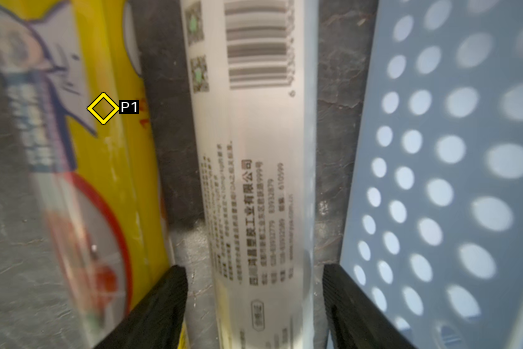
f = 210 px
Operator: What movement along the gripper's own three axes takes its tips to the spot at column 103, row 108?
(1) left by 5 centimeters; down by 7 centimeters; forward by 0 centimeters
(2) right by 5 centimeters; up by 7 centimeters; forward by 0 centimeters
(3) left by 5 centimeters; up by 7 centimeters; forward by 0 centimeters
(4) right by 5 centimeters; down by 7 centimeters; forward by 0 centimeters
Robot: 3
